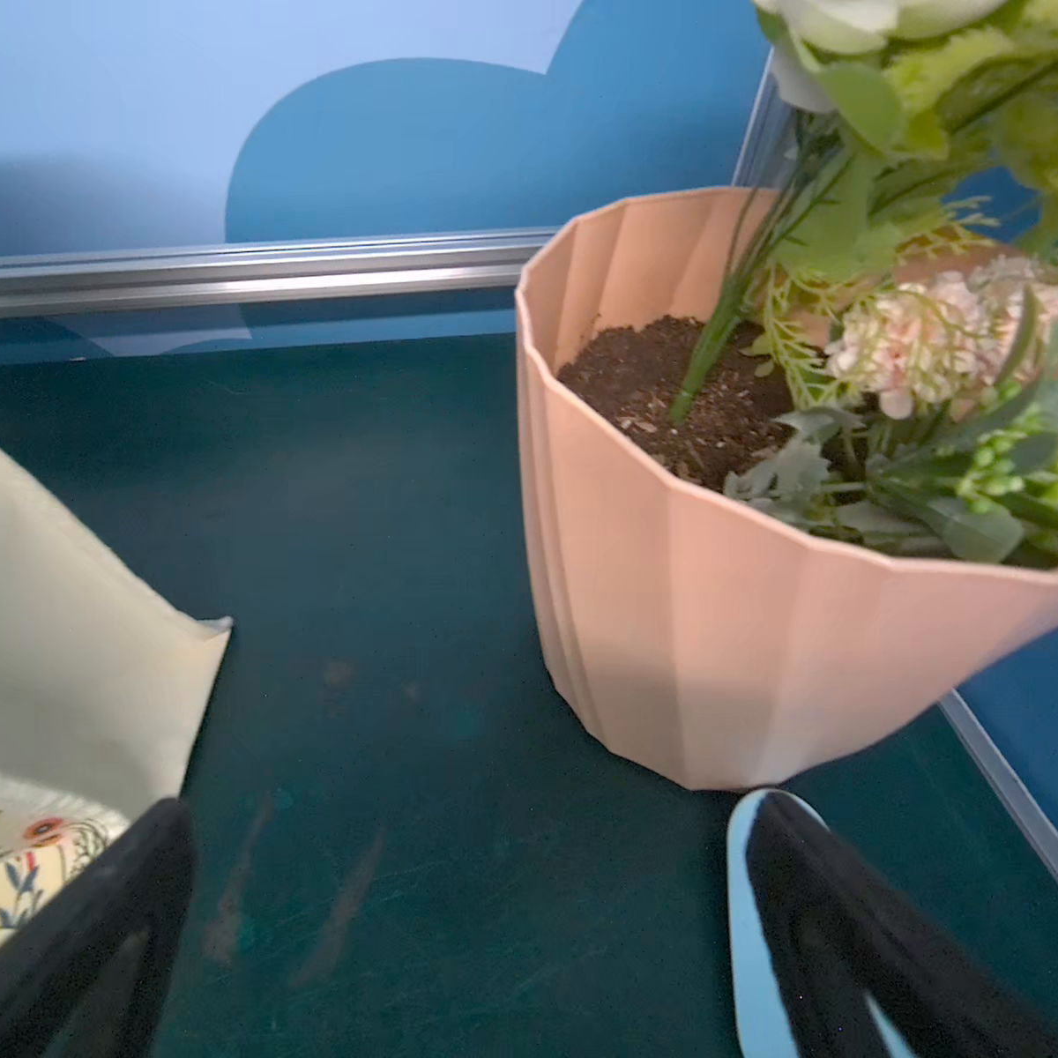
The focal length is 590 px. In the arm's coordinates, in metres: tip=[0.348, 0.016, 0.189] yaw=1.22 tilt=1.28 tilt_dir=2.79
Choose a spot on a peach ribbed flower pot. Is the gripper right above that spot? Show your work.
Peach ribbed flower pot: at (742, 644)
Spot straight below the gripper: (453, 1038)
Gap right in the picture ≈ 0.082 m
Gap up in the picture ≈ 0.065 m
Picture right, in the arm's axes = (cos(yaw), sin(yaw)) = (cos(1.22), sin(1.22)) = (0.344, 0.939)
Picture up, in the arm's axes = (-sin(yaw), cos(yaw)) = (-0.939, 0.344)
Move = gap right · picture right + gap up · picture up = 0.082 · (0.344, 0.939) + 0.065 · (-0.939, 0.344) = (-0.033, 0.099) m
Target = tip + move = (0.348, 0.016) + (-0.033, 0.099) = (0.315, 0.115) m
Distance to move = √((-0.033)² + 0.099²) = 0.104 m
Lined up (within 0.02 m)? 0.104 ≥ 0.02, so no
